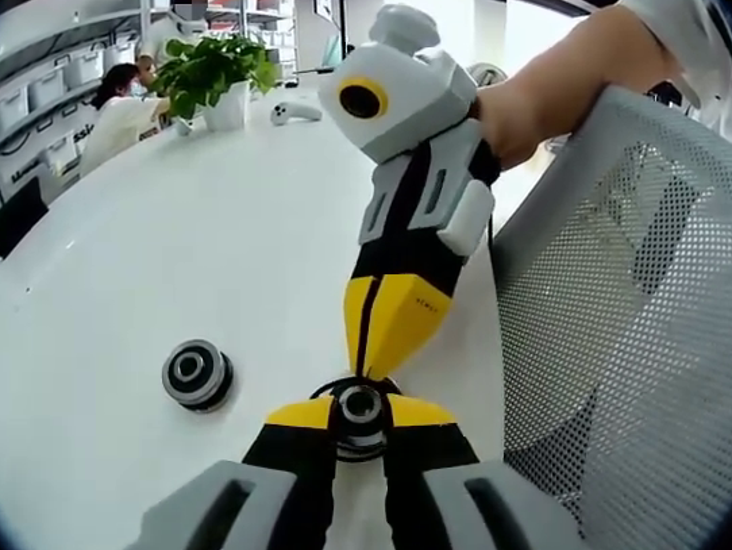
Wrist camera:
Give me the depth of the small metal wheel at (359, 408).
Roughly 12.7 centimetres.
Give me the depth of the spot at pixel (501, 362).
Roughly 15.7 centimetres.
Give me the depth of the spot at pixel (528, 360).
Roughly 16.9 centimetres.
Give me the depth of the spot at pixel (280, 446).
Roughly 7.0 centimetres.
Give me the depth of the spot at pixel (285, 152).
Roughly 43.4 centimetres.
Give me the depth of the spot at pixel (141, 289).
Roughly 20.3 centimetres.
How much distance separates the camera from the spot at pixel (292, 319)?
Roughly 18.4 centimetres.
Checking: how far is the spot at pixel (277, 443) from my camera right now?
Roughly 7.2 centimetres.
